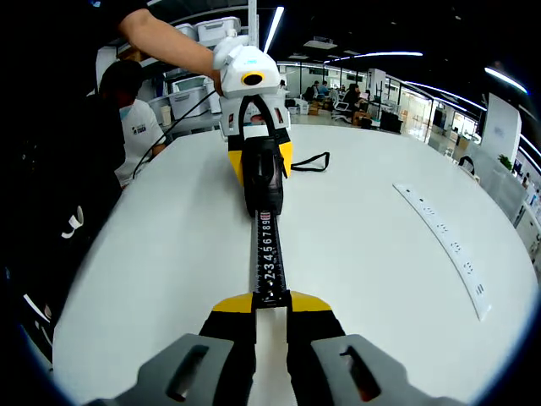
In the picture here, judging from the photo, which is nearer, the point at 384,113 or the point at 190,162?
the point at 190,162

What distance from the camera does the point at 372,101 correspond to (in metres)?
3.74

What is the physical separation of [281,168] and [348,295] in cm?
15.1

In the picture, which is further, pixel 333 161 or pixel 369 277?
pixel 333 161

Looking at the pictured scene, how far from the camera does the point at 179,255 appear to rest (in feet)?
0.58

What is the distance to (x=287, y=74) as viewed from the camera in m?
4.74

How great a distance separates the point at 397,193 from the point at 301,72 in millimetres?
6341

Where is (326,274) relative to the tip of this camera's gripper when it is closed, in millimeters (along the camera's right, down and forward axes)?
(47, 2, 33)

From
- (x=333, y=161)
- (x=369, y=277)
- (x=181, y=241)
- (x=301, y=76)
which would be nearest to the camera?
(x=369, y=277)

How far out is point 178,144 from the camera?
512 millimetres

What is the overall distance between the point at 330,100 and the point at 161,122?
4892 mm

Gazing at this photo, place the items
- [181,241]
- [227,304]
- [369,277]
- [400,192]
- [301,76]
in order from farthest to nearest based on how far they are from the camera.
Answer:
[301,76], [400,192], [181,241], [369,277], [227,304]

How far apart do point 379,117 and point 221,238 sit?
5.03 meters

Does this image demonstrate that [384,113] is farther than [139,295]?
Yes

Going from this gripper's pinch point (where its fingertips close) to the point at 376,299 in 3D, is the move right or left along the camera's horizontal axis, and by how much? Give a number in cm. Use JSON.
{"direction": "right", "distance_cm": 9.3}

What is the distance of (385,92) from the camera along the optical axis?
3902 mm

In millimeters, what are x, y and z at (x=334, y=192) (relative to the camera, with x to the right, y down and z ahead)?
(95, -25, 267)

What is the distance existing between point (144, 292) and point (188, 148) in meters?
0.43

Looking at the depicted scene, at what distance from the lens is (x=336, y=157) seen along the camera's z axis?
373 millimetres

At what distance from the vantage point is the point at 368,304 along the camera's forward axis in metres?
0.13

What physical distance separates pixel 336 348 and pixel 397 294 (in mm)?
135

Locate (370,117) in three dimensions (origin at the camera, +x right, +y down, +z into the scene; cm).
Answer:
(244.1, -227.5, 359.1)

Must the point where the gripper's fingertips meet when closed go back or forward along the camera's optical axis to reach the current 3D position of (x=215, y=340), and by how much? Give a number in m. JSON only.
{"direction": "back", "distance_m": 0.072}

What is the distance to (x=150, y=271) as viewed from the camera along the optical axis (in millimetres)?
156

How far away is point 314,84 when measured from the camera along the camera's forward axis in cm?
470.1

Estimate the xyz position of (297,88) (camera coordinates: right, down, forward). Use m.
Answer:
(0.816, -4.010, 4.957)

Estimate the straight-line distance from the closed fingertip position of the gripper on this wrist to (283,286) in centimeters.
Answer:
0.5
